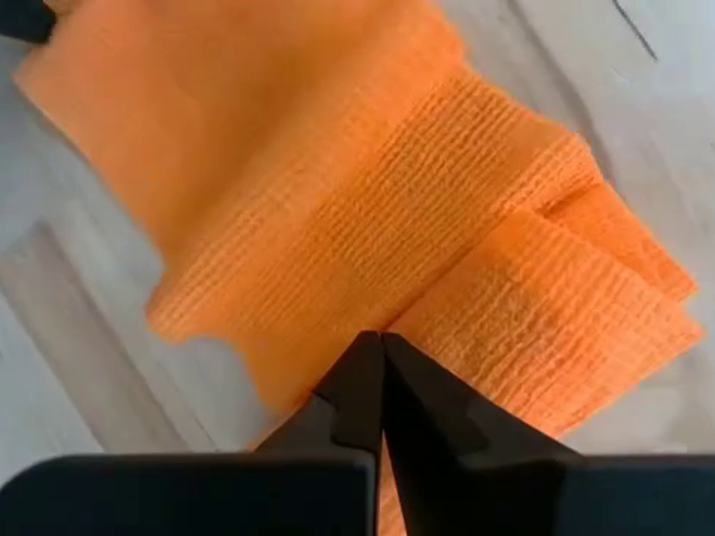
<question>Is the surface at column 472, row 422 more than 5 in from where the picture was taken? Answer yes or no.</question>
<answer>no</answer>
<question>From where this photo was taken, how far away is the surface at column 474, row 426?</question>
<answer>2.6 in</answer>
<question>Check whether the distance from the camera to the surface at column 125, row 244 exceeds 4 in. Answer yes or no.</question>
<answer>yes</answer>
